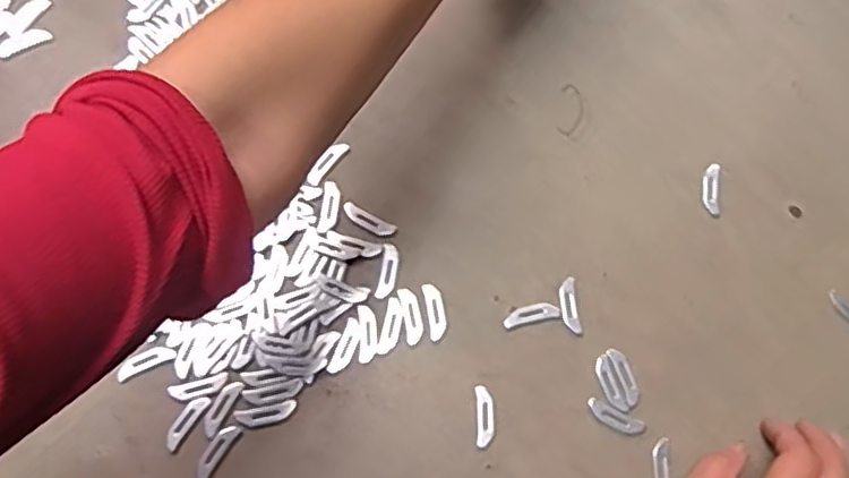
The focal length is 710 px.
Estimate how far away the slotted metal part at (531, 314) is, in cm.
44.2
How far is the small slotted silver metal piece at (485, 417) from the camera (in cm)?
42.2
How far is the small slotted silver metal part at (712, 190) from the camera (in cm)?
47.1
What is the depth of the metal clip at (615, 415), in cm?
42.5
